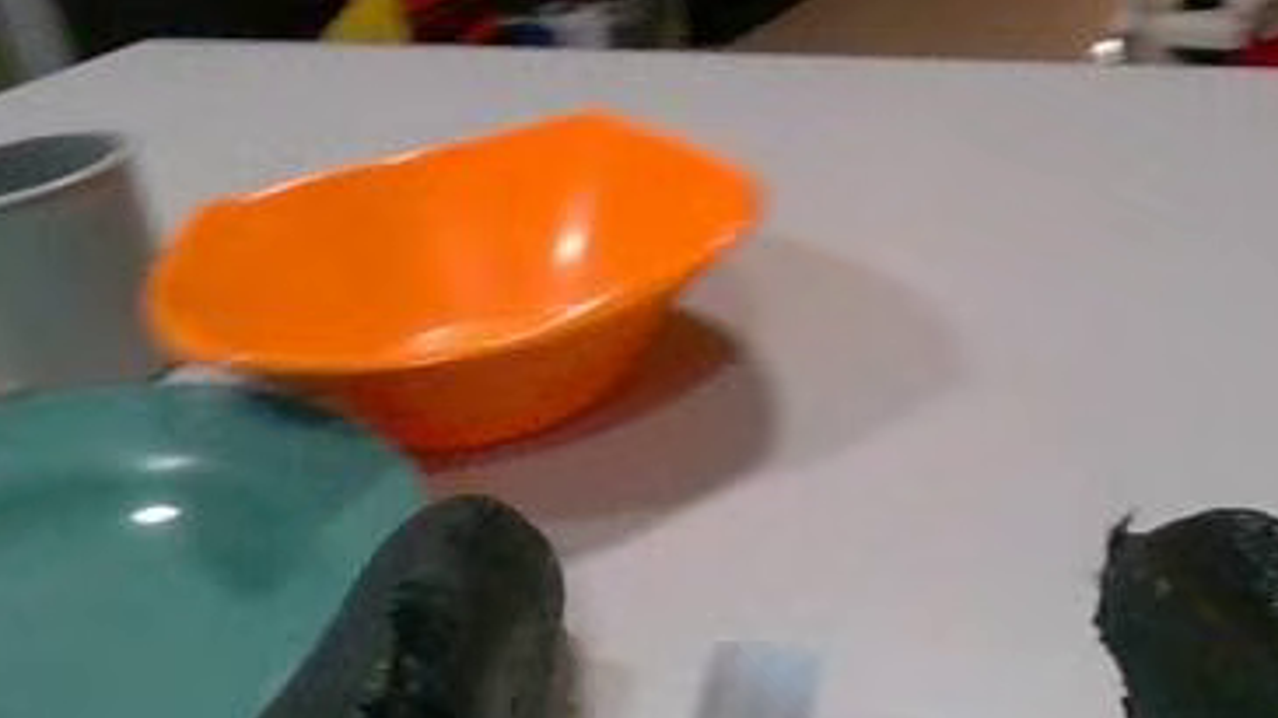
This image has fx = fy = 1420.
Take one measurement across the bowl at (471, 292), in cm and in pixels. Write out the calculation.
Actual span ≈ 15.9 cm
Edge pixels: (184, 360), (754, 227)
Span in the image = √((754 - 184)² + (360 - 227)²) = 585 px
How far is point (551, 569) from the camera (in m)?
0.097
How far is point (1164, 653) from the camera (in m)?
0.087
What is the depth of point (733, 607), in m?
0.339
